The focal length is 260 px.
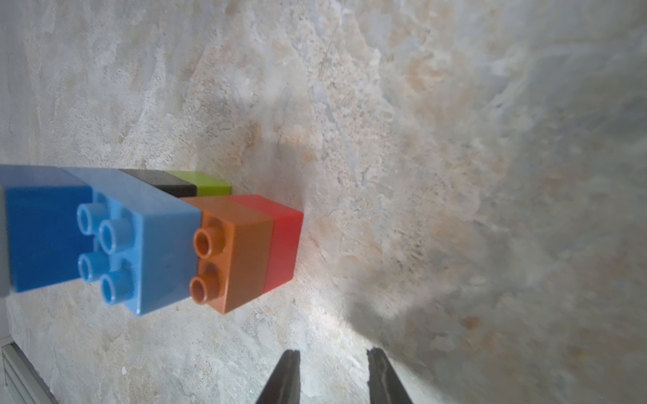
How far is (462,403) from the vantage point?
88 mm

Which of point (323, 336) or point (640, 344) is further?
point (323, 336)

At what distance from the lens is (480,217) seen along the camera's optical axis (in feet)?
0.27

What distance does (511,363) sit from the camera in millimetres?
80

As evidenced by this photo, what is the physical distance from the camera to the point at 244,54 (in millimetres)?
132

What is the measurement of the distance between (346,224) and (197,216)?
0.06 meters

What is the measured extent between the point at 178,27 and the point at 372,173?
145mm

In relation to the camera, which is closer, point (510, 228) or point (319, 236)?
point (510, 228)

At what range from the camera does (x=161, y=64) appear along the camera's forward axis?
17.0 cm

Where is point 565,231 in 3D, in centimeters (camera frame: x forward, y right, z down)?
(7.2, 6.9, 0.8)

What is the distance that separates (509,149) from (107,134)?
271 millimetres

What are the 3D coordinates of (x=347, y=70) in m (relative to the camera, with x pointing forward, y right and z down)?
(0.104, 0.010, -0.048)

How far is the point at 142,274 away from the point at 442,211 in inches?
3.84

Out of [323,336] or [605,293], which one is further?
[323,336]

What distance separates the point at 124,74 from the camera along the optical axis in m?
0.20

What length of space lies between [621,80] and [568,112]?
0.01 meters

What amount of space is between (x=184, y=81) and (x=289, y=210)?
0.10m

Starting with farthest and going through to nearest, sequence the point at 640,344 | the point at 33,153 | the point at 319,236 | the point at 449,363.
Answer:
1. the point at 33,153
2. the point at 319,236
3. the point at 449,363
4. the point at 640,344

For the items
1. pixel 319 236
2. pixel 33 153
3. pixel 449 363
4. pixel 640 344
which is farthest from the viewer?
pixel 33 153

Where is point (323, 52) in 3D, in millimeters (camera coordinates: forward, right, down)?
(109, 0, -57)

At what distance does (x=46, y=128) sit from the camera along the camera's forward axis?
0.940ft

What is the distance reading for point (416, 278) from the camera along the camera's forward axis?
3.73 inches

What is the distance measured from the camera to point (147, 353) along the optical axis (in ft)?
0.69
